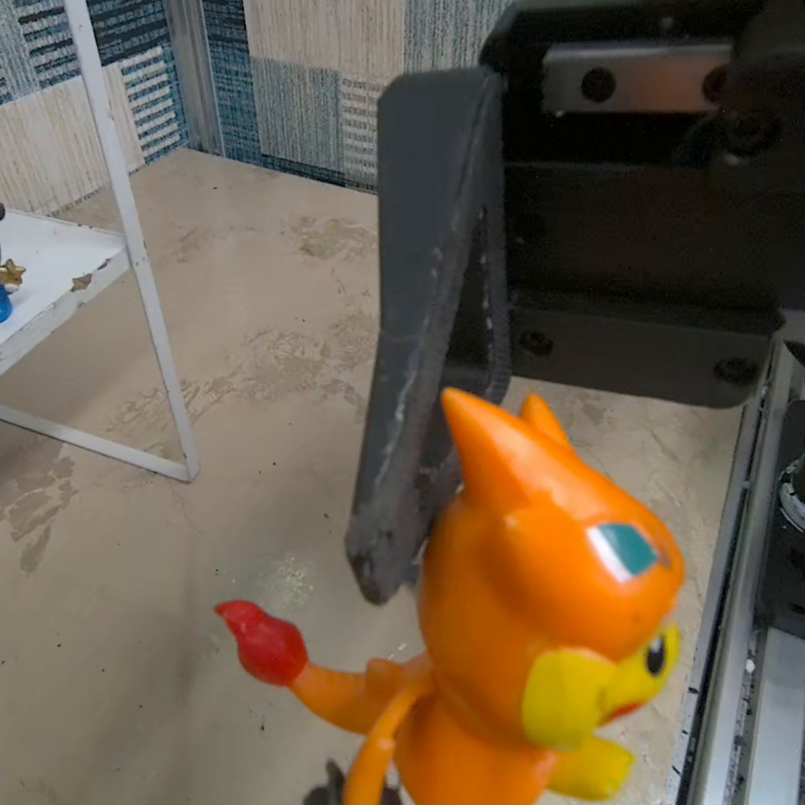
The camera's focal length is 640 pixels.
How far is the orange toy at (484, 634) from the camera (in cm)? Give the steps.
Physical size ≈ 5.3 cm
Edges: (355, 759), (629, 496)
Apparent size = √((629 - 355)² + (759 - 496)²) = 380 px
Distance from the camera = focal length · physical size / apparent size = 640 · 5.3 / 380 = 8.9 cm
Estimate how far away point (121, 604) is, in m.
0.376
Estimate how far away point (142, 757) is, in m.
0.317
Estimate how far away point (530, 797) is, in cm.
9.9
